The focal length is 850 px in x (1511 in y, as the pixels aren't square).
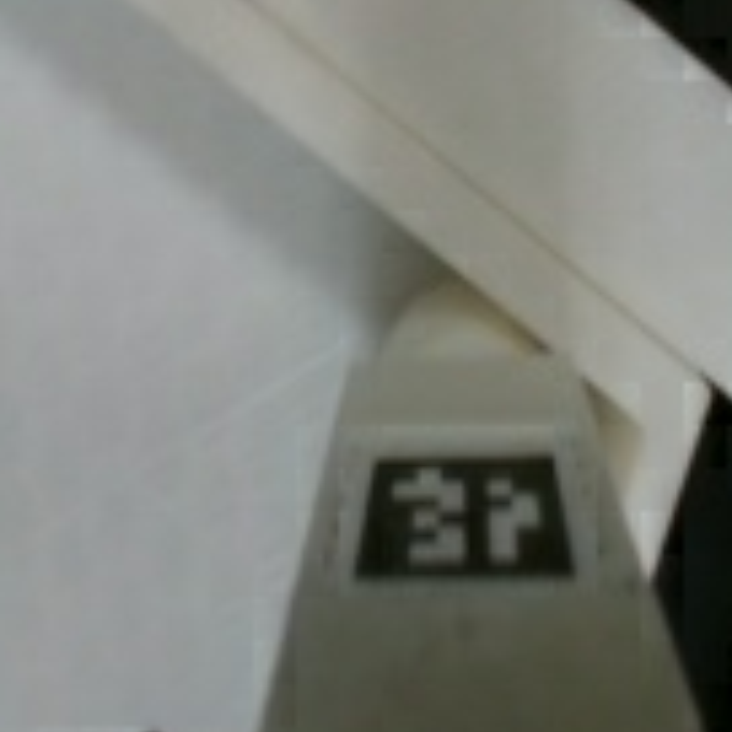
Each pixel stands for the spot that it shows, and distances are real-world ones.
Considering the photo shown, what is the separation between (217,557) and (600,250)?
7.5 cm

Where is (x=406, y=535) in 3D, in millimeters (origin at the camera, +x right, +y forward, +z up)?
(4, 84, -9)

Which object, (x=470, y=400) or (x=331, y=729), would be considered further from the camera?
(x=470, y=400)

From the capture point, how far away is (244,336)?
0.147 m

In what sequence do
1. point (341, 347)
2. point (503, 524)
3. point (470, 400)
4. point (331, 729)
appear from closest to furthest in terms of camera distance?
point (331, 729), point (503, 524), point (470, 400), point (341, 347)

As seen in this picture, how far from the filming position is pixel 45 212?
0.148 metres

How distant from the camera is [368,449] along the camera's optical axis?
0.099m

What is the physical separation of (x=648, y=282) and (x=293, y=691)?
0.229 ft

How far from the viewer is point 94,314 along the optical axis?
0.490 ft

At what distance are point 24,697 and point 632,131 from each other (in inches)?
4.72

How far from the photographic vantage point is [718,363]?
116 millimetres

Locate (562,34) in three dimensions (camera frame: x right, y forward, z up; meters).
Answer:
(0.026, 0.112, 0.025)

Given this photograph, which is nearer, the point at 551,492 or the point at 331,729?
the point at 331,729

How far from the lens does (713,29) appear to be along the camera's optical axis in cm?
13.5

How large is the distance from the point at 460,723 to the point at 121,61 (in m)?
0.103

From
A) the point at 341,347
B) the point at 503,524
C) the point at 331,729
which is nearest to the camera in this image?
the point at 331,729

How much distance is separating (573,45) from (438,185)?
0.021 metres

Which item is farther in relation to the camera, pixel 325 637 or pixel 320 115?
pixel 320 115

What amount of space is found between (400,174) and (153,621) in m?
0.071

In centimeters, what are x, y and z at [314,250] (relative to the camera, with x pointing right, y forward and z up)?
(-0.9, 14.4, 1.1)

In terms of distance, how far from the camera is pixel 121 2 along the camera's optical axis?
0.142m

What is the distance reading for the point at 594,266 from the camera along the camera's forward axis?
116mm

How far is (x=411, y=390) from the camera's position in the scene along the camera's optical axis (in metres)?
0.111
